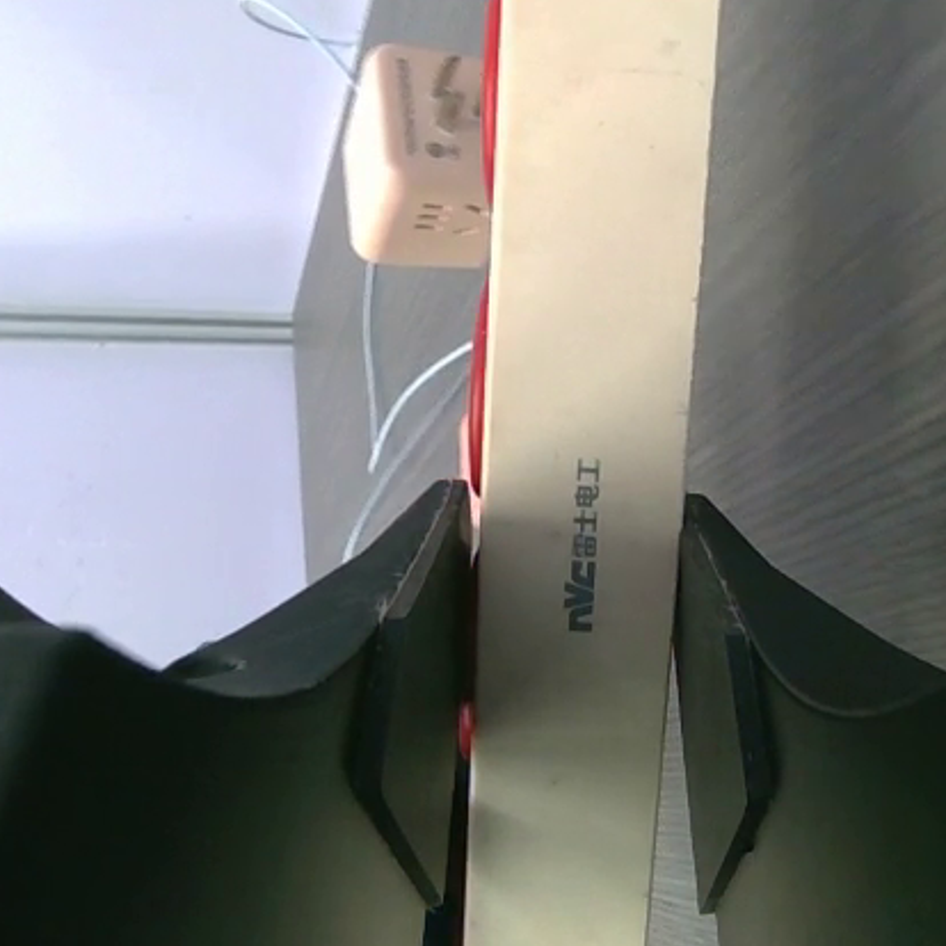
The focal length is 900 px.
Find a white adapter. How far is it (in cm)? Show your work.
Pixel: (414, 131)
Opposite edges: (415, 49), (415, 266)
Size in the image = 266 - 49 = 217 px
Actual size ~ 7.5 cm
Depth = focal length * actual size / size in the image = 900 * 7.5 / 217 = 31.1 cm
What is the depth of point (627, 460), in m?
0.12
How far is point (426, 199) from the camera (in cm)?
29.7
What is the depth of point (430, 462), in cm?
45.3
